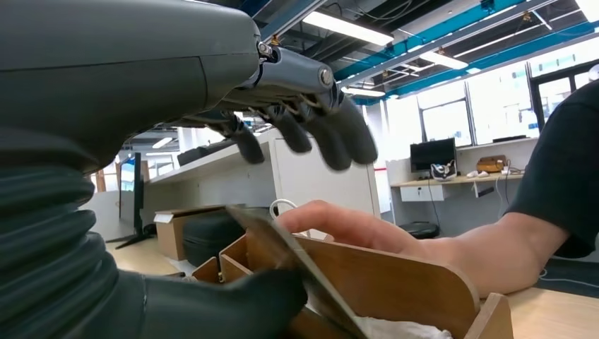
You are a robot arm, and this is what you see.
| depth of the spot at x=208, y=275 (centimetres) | 23.4 |
